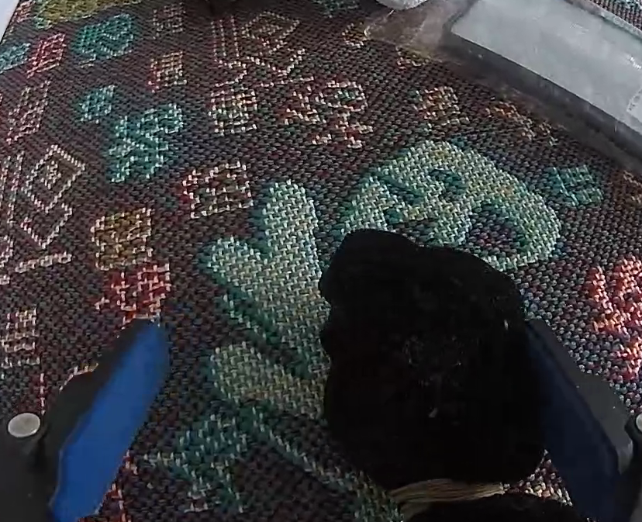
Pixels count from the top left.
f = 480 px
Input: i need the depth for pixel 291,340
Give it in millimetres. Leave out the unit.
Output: 144
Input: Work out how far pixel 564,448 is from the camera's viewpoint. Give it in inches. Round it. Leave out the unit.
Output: 4
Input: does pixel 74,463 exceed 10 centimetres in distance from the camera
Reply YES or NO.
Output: NO
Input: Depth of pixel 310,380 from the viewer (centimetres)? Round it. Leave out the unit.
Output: 14
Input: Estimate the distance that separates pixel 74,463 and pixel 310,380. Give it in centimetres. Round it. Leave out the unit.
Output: 8
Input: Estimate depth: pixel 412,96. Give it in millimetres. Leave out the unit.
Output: 187
